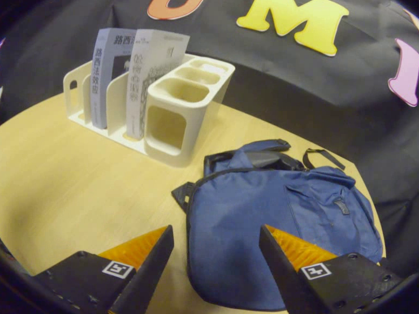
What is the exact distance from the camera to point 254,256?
19.9 cm

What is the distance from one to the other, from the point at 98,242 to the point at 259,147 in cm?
43.9

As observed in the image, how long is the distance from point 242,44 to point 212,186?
0.59 metres

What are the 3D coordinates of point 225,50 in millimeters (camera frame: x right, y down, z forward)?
(57, -460, 563)

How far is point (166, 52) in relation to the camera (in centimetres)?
30.9

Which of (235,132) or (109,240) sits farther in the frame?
(235,132)

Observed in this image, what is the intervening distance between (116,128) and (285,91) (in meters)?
0.56

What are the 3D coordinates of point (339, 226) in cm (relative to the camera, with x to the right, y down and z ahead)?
(24.8, 14.7, 24.8)

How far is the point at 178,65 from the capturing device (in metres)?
0.41

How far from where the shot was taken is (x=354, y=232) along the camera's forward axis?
235 mm

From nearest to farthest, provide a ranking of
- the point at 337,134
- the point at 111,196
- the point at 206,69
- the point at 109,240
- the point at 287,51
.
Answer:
the point at 109,240
the point at 111,196
the point at 206,69
the point at 287,51
the point at 337,134

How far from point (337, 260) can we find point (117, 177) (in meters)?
0.36

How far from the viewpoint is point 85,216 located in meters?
0.24

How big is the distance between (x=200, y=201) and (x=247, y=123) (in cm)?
44.0

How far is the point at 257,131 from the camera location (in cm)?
58.5

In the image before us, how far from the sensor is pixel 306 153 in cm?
52.8

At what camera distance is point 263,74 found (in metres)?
0.56

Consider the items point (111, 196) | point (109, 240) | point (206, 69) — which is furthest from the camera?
point (206, 69)

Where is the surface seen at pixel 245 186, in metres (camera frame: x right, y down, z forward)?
(0.063, 0.057, 0.304)

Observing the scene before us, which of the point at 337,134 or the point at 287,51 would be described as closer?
the point at 287,51

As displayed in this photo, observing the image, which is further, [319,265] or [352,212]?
[352,212]

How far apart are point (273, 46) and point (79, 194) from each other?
29.09 inches

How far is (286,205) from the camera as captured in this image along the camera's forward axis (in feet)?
0.92
